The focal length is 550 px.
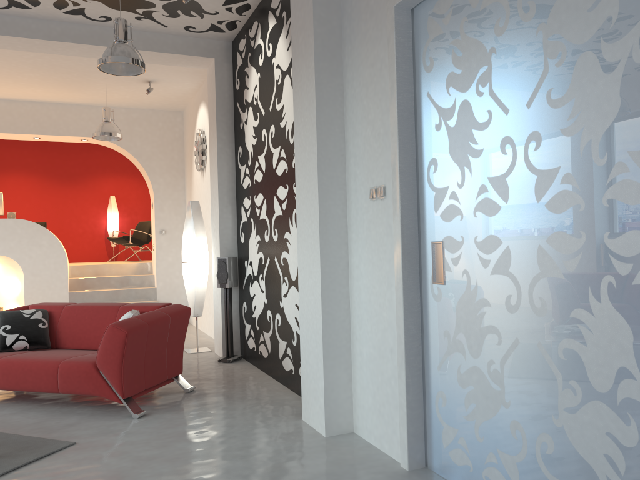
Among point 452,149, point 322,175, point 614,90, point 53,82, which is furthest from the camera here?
point 53,82

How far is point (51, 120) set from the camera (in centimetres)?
844

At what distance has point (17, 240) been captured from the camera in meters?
8.22

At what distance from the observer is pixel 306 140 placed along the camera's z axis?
12.0 ft

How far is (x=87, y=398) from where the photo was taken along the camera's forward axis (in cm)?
458

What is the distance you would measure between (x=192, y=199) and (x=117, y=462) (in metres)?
5.80

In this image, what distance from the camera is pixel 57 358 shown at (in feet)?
14.0

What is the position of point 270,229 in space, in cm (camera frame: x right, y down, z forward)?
(-45, -9, 505)

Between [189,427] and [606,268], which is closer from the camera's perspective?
[606,268]

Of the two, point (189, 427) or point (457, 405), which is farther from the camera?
point (189, 427)

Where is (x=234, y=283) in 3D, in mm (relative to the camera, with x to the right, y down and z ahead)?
(-919, 465, 5927)

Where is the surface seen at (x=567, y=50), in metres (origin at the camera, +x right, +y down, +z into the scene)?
(0.92, -0.70, 2.05)

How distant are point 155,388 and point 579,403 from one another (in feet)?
10.9

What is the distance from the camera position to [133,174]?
11743mm

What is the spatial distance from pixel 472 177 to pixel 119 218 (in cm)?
1009

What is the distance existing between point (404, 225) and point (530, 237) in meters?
0.82

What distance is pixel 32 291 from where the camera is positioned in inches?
326

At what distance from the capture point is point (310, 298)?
366 centimetres

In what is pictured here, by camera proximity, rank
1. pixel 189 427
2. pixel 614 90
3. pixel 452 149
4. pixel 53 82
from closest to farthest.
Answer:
pixel 614 90 → pixel 452 149 → pixel 189 427 → pixel 53 82

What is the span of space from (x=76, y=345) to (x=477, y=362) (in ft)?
12.0

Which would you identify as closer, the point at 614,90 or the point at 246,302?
the point at 614,90

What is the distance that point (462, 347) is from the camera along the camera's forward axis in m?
2.66

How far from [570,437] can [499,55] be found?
1.57 metres
